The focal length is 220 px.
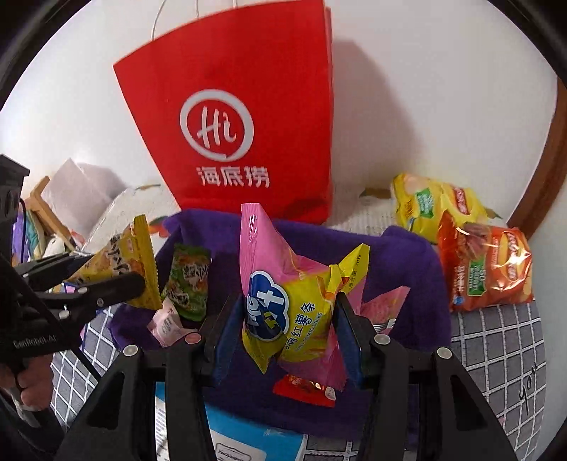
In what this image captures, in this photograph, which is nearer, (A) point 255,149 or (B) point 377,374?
(B) point 377,374

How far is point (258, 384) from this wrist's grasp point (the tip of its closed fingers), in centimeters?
10.9

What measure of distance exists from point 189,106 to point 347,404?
1.046 feet

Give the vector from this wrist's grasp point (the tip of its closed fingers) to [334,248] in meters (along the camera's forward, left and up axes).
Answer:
(0.119, -0.052, 0.028)

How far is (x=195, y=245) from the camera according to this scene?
28.1 centimetres

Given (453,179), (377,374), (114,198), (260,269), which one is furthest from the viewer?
(114,198)

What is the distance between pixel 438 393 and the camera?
0.146 feet

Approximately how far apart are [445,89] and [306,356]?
1.194 feet

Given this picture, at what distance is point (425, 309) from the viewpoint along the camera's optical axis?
0.184 metres

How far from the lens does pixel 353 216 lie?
31.1cm

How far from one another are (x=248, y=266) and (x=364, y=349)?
66 millimetres

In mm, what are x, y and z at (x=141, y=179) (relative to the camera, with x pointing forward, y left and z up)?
(419, 350, 148)

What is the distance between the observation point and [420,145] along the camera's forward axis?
275 millimetres

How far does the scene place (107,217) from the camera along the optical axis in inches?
14.64

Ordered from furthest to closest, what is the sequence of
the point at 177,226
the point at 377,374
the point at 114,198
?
the point at 114,198 → the point at 177,226 → the point at 377,374

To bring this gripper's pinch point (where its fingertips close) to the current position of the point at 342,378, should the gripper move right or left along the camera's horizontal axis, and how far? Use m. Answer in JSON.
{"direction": "right", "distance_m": 0.038}

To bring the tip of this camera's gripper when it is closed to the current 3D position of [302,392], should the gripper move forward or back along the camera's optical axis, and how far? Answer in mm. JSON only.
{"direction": "forward", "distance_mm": 26}

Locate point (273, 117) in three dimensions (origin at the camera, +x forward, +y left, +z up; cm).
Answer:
(17.3, 1.3, 11.1)

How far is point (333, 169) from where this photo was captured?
343 millimetres

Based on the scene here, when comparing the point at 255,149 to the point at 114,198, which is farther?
the point at 114,198

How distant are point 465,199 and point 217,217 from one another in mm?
359

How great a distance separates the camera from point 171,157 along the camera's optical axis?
0.747 feet

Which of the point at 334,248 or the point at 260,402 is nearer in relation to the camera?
the point at 260,402

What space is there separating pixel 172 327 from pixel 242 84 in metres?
0.241

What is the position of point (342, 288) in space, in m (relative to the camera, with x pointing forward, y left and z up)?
(0.112, -0.029, -0.025)

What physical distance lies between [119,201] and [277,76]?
47.7cm

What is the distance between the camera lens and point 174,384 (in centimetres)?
5.1
